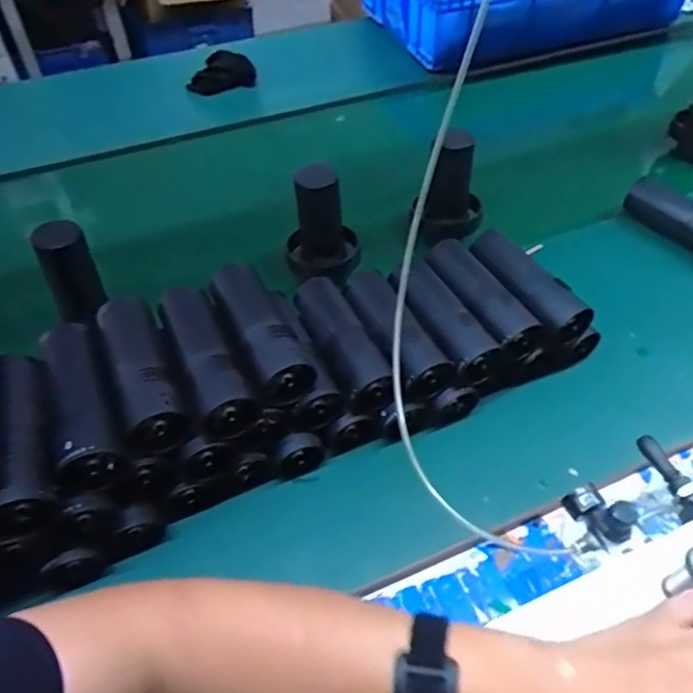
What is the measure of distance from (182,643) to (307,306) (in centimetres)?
40.1

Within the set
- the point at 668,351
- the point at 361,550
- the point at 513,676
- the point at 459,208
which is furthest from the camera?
the point at 459,208

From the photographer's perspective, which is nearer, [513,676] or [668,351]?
[513,676]

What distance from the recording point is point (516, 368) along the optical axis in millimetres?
679

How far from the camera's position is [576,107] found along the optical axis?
147.8cm

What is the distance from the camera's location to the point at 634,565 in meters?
0.436

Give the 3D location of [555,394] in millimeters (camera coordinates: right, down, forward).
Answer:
(244, 56, 694)

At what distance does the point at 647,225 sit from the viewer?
89.8cm

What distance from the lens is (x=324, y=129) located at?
3.722 feet

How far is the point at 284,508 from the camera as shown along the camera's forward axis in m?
0.613

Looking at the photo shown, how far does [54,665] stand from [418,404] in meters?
0.405

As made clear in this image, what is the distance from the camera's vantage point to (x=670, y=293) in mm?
813

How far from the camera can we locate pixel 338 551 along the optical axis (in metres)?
0.588

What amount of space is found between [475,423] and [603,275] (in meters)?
0.328

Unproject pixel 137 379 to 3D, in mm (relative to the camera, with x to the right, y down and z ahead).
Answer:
(-184, 29, 524)

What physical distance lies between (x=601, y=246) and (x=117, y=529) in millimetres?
743

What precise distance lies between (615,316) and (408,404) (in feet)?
1.124

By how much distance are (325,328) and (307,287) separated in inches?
2.22

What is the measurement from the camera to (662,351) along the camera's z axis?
0.743 metres

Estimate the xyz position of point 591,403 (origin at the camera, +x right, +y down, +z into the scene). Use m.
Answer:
(0.284, 0.065, 0.688)

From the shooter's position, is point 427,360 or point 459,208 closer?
point 427,360

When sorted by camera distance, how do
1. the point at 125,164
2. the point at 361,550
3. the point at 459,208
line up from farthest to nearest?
the point at 125,164 > the point at 459,208 > the point at 361,550

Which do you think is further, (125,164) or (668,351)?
(125,164)
